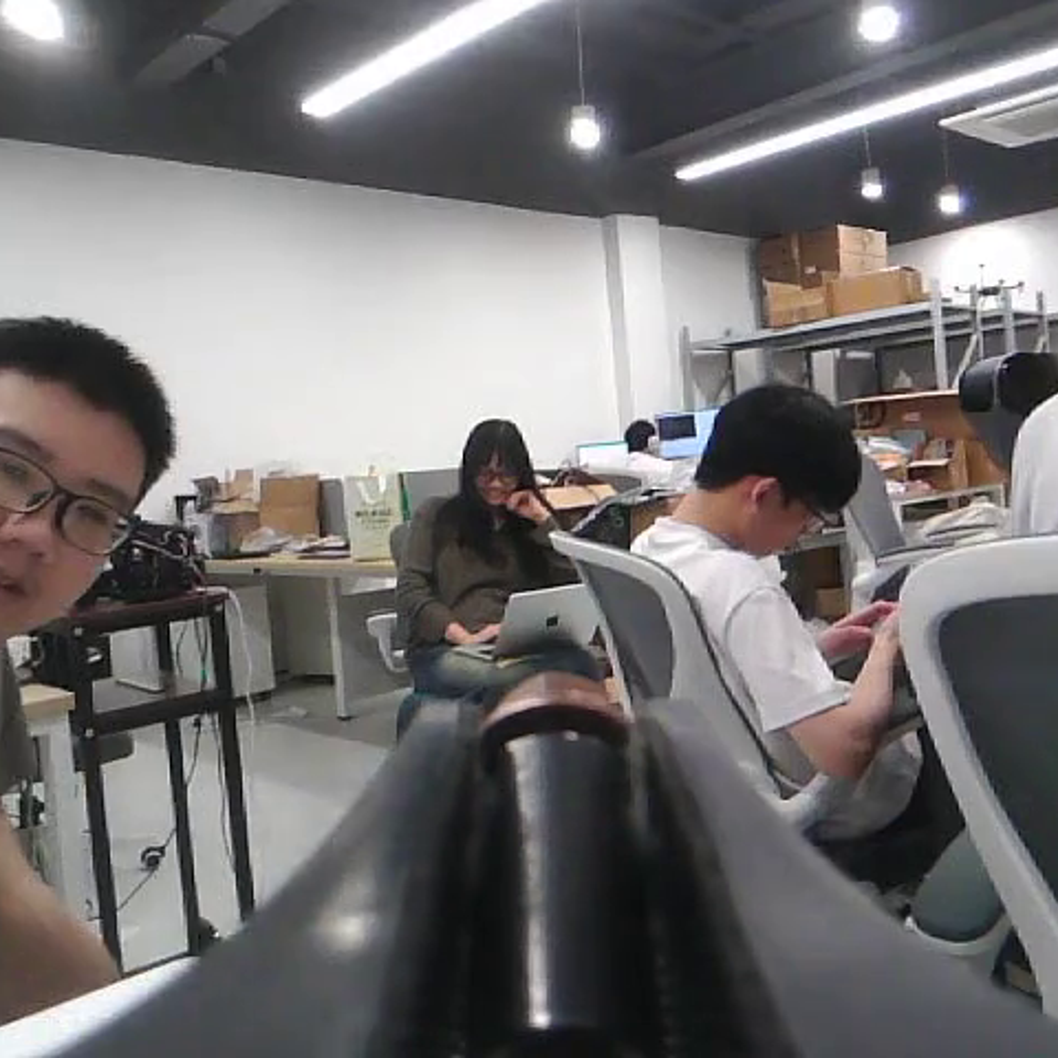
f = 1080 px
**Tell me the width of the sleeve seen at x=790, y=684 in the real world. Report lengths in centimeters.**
11.9 centimeters

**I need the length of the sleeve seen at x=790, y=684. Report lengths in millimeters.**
194 millimeters

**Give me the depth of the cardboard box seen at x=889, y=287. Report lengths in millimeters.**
6893 millimeters

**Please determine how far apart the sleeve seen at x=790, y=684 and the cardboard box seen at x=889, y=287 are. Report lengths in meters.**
5.802 meters

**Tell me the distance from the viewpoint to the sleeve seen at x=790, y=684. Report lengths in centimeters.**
158.7 centimeters

